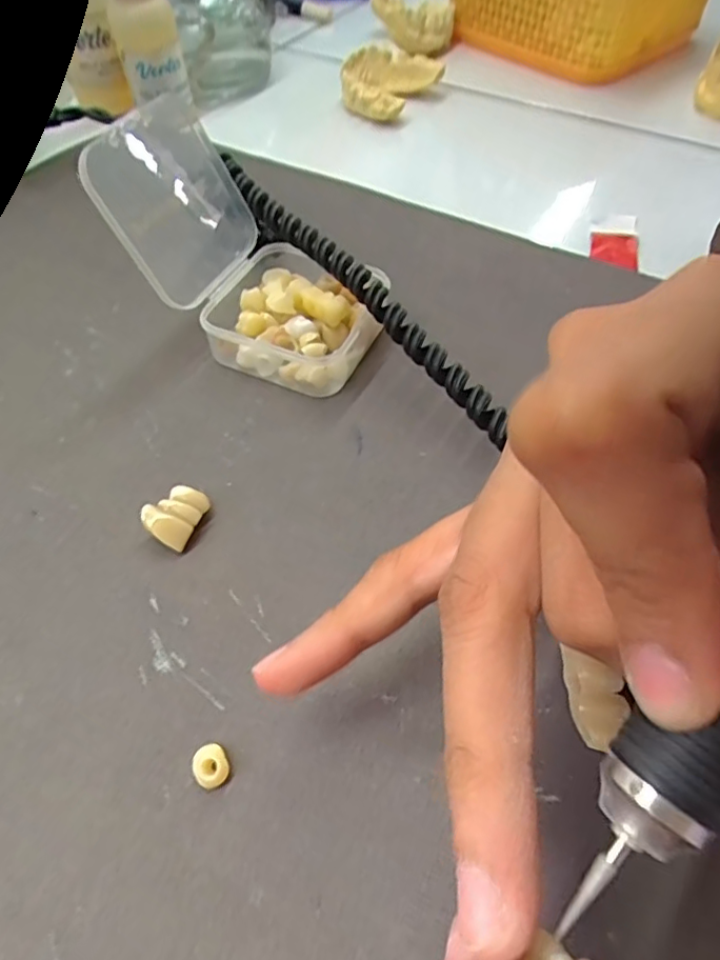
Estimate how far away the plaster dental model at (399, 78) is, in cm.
34.2
